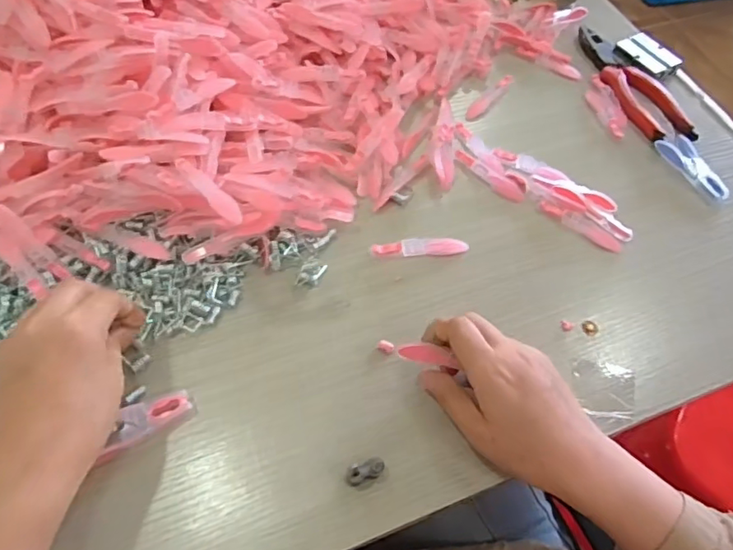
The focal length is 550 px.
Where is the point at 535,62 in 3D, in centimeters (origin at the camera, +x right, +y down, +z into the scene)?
(18.9, -23.4, 57.7)

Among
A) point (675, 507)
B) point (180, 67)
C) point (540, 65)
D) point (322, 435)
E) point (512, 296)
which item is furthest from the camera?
point (540, 65)

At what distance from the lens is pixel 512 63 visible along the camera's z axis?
58.6cm

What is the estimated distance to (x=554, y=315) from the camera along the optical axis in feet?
1.380

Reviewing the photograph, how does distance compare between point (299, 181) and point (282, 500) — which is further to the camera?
point (299, 181)

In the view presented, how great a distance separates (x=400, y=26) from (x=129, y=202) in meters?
0.327

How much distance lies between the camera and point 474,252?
1.488ft

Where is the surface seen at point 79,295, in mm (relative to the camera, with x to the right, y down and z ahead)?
(-177, 11, 366)

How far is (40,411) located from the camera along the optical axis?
311mm

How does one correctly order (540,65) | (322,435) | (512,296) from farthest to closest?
(540,65) > (512,296) > (322,435)

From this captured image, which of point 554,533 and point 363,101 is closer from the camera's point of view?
point 554,533

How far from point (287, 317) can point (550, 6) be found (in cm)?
49.9

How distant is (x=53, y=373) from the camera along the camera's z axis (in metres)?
0.320

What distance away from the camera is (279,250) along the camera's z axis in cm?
44.8

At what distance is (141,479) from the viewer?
365mm

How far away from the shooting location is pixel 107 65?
471mm

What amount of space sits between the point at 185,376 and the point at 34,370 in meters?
0.099

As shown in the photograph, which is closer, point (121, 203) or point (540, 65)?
point (121, 203)

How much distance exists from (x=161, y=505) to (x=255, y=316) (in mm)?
137

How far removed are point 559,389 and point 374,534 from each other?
147 millimetres

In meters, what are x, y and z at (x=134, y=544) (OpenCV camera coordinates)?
(-0.135, 0.159, 0.350)

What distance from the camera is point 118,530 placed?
35.3cm

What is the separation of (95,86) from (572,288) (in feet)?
1.400
